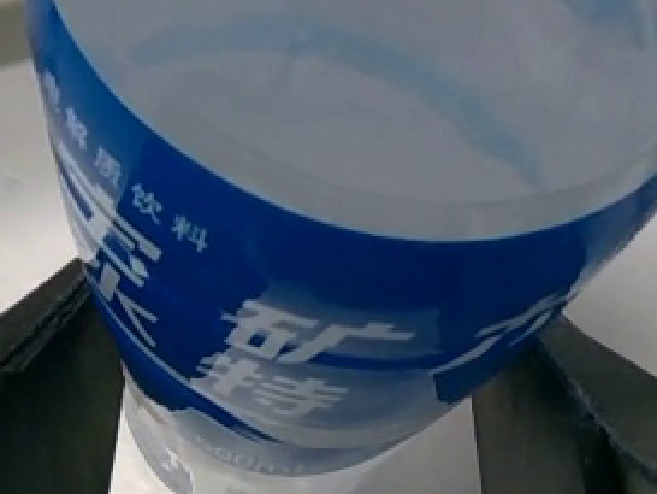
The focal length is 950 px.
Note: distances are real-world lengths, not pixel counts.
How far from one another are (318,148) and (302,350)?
0.97 inches

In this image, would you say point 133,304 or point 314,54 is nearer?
point 314,54

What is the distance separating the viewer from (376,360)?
0.274 feet

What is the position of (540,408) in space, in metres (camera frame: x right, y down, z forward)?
(0.022, 0.016, 0.098)

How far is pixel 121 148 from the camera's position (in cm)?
6.7

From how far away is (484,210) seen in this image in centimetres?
6.3

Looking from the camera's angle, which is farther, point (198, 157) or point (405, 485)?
point (405, 485)

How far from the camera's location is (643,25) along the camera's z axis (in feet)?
0.206

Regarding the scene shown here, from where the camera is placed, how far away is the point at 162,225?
2.81 inches

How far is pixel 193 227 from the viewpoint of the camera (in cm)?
6.8

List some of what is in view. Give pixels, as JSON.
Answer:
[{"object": "blue-labelled water bottle", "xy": [383, 131]}]

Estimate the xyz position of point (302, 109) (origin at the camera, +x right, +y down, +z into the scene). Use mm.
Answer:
(-2, -9, 59)

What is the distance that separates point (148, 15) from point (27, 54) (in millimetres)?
224

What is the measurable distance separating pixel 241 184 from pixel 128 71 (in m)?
0.011

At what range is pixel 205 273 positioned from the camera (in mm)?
73

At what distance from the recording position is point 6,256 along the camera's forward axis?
24.7 cm

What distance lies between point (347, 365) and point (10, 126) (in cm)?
20.4

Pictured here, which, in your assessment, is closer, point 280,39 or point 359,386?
point 280,39
